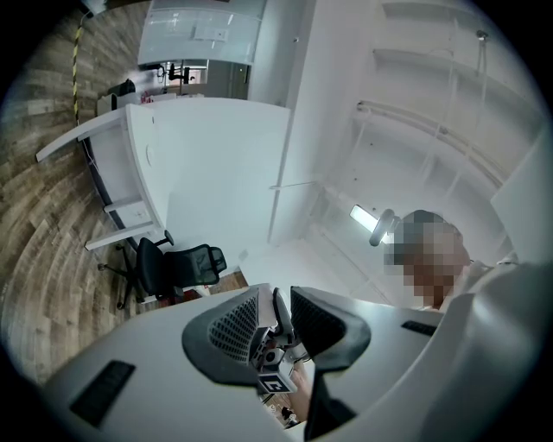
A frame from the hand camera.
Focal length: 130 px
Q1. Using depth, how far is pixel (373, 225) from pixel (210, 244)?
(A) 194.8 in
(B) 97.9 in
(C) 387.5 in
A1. B

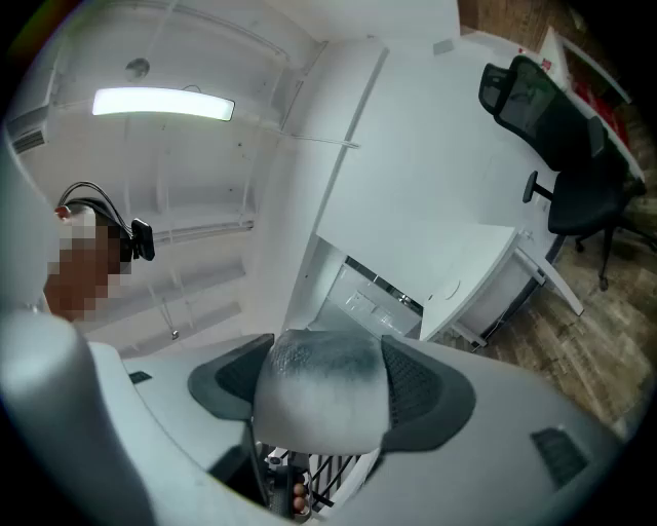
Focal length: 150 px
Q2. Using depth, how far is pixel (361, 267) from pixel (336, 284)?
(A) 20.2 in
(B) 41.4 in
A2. B

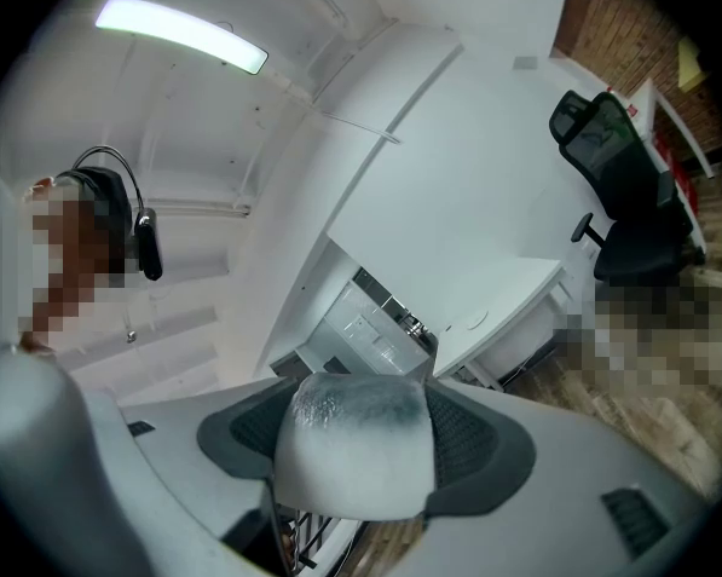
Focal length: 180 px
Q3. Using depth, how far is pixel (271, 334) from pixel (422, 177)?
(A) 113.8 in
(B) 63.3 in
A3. A

